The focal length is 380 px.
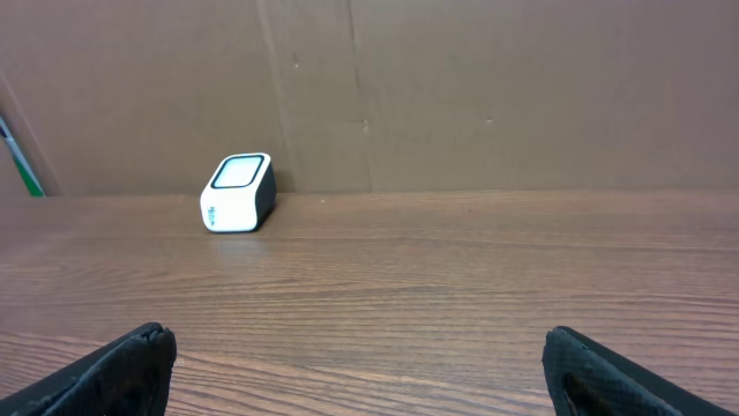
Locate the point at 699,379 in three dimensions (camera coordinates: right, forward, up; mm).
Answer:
(242, 270, -126)

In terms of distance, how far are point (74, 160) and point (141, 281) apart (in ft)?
1.780

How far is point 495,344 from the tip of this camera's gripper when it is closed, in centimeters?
26.6

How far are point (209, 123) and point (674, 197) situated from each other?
751 mm

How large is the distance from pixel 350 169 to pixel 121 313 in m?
0.387

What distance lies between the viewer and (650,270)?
0.383m

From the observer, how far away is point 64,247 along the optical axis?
597 mm

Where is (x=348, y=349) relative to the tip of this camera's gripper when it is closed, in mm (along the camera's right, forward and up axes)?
(-16, 242, -94)

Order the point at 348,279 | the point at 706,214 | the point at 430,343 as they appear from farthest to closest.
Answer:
the point at 706,214 → the point at 348,279 → the point at 430,343

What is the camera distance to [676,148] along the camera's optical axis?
517mm

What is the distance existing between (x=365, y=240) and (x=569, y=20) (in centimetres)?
39.3

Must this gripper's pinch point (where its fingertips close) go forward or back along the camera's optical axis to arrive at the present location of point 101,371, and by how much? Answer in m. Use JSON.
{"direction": "back", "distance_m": 0.024}

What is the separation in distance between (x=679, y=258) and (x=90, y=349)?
0.619m

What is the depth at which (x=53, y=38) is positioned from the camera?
2.303 ft

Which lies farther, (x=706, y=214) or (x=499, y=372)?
(x=706, y=214)

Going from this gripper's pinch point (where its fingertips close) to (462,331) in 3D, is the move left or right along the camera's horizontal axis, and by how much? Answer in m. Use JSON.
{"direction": "right", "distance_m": 0.088}

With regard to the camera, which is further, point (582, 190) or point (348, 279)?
point (582, 190)

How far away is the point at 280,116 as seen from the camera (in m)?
0.642

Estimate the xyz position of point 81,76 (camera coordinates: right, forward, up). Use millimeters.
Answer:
(-556, 724, 253)

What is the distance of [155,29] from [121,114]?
0.200 m

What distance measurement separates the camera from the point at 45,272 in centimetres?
53.2

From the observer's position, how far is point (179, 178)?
2.507 feet

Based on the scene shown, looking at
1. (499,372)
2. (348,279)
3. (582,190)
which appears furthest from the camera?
(582,190)

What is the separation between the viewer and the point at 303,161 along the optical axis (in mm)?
668

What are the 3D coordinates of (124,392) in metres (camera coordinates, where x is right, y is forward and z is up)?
(-0.051, 0.078, -0.039)

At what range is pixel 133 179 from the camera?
80.2cm

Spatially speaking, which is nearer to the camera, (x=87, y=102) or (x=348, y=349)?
(x=348, y=349)
